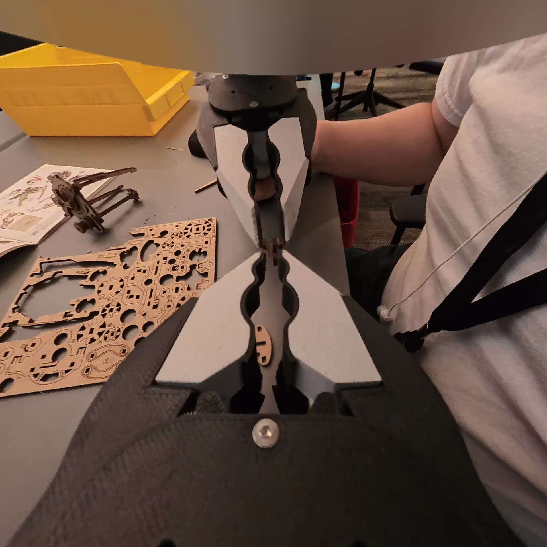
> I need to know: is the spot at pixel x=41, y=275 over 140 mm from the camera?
Yes.
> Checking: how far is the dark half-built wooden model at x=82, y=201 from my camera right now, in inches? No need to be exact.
9 in.
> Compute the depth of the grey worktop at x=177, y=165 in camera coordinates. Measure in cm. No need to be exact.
35 cm.
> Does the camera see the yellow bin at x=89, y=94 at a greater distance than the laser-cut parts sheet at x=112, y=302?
Yes.
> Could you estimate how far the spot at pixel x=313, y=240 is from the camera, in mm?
239 mm.
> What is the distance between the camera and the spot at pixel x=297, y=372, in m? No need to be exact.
0.07 m.
